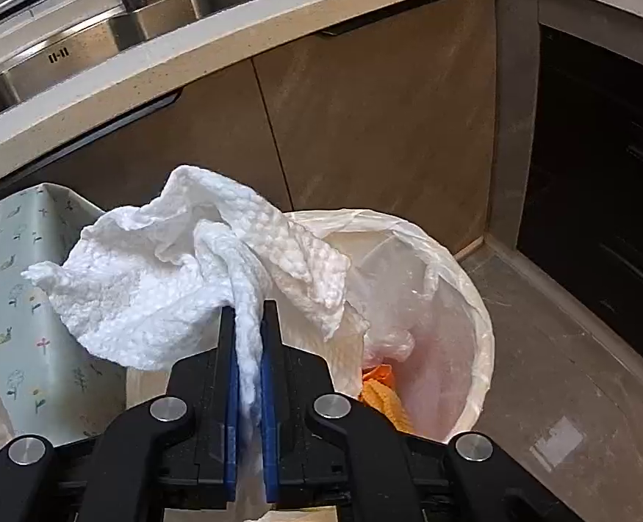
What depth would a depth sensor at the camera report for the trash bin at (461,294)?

About 300 millimetres

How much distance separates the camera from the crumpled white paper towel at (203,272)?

About 129 millimetres

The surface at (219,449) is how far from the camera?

About 74 millimetres

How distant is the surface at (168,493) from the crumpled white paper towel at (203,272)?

About 73 millimetres

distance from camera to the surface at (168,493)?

About 67 millimetres

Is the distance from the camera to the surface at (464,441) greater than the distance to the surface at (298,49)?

No

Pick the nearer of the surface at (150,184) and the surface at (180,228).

The surface at (180,228)

